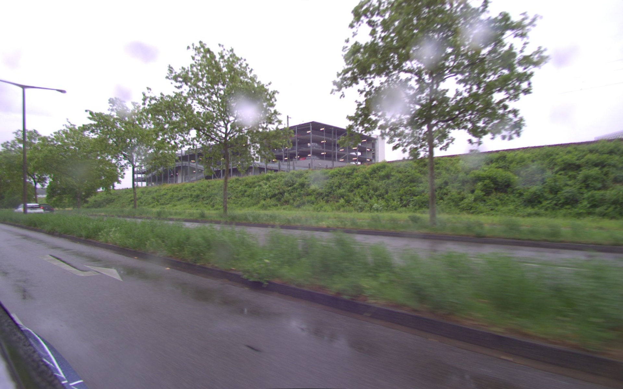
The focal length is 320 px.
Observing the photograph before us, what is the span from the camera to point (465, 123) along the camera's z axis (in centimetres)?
1518

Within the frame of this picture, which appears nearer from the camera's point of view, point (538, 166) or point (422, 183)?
point (538, 166)

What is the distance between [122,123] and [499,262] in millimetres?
35563

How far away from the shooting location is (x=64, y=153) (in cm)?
4025

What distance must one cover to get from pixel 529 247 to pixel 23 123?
31.8 meters

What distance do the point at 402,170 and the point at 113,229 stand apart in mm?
27803

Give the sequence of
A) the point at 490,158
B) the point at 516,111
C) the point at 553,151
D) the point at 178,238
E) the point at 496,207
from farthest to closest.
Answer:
the point at 490,158
the point at 553,151
the point at 496,207
the point at 516,111
the point at 178,238

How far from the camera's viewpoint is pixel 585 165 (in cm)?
2294

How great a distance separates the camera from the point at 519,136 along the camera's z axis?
14.0m

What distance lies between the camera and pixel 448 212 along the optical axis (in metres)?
23.7

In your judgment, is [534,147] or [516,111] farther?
[534,147]

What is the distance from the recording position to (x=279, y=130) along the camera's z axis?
22.9 meters

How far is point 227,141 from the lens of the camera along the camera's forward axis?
24.2 m

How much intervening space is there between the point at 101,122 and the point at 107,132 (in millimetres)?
2636

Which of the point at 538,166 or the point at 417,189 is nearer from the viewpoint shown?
the point at 538,166

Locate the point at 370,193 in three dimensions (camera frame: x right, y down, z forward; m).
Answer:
(6.34, 0.01, 32.39)

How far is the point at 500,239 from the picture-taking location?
1024 cm

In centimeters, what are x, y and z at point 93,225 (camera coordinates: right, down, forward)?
(-938, 136, 1428)

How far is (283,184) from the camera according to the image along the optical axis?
1721 inches

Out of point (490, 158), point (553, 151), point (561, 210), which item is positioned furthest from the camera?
point (490, 158)

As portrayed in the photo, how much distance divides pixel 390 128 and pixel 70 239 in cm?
1521

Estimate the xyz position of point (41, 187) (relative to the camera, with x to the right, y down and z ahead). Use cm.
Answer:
(-4536, -96, 5541)

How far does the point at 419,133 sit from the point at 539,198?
1198 centimetres
